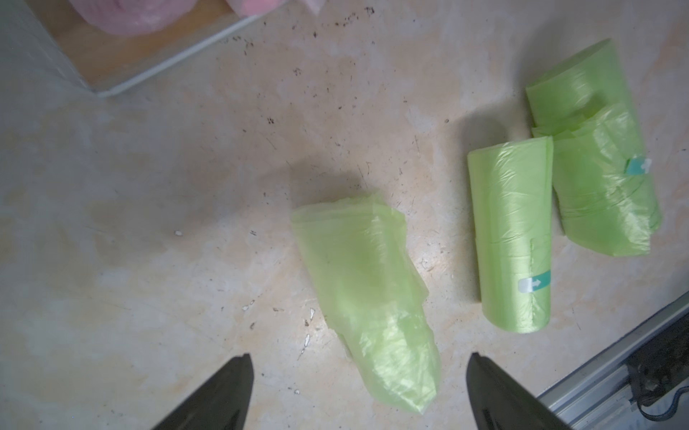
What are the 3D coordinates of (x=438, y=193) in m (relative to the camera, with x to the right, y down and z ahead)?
(0.067, -0.025, 0.187)

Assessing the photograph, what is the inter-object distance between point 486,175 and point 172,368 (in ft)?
0.820

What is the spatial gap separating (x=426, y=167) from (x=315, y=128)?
3.35 inches

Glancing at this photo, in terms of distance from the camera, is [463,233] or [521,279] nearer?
[521,279]

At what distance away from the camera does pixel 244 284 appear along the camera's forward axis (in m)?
0.170

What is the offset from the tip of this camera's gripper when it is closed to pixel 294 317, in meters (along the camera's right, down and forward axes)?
(-0.044, 0.013, 0.086)

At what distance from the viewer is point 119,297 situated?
0.154 m

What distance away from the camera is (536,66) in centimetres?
18.5

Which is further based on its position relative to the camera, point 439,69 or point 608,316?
point 608,316

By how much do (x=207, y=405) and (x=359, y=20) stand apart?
19.6cm

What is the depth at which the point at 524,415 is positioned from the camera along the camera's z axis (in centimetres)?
6.3

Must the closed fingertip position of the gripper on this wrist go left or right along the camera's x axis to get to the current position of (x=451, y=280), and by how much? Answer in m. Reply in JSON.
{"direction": "right", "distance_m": 0.083}

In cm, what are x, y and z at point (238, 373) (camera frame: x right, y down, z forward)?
(-3.9, 4.6, 8.2)

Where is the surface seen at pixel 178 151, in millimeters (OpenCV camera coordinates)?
(-106, -44, 147)

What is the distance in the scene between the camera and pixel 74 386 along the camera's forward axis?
158 mm

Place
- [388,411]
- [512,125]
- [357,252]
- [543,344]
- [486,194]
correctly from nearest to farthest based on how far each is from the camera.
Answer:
[357,252], [486,194], [512,125], [388,411], [543,344]

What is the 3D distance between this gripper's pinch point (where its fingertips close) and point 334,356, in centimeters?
11.1

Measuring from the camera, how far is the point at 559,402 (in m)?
0.258

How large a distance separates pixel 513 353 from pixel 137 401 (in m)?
0.315

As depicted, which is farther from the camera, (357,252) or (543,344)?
(543,344)

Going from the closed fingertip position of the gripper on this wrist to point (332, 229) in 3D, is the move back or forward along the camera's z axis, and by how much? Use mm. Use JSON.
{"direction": "forward", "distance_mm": 33}

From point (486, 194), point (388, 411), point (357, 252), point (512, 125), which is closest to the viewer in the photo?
point (357, 252)

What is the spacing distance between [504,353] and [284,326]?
20.8cm

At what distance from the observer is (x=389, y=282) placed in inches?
4.92

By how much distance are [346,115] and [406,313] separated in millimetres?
124

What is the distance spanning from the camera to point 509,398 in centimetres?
7.0

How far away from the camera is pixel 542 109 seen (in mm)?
173
